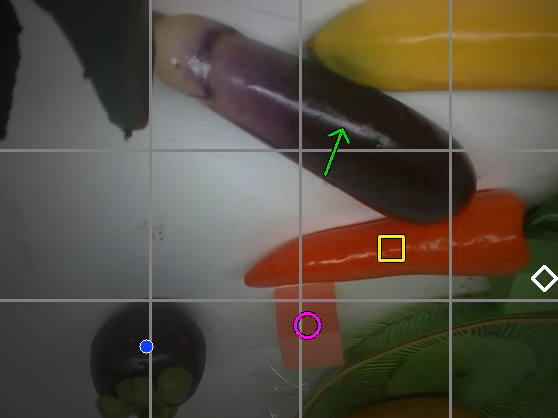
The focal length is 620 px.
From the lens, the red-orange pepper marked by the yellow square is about 31cm away.
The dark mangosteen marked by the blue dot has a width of 6cm.
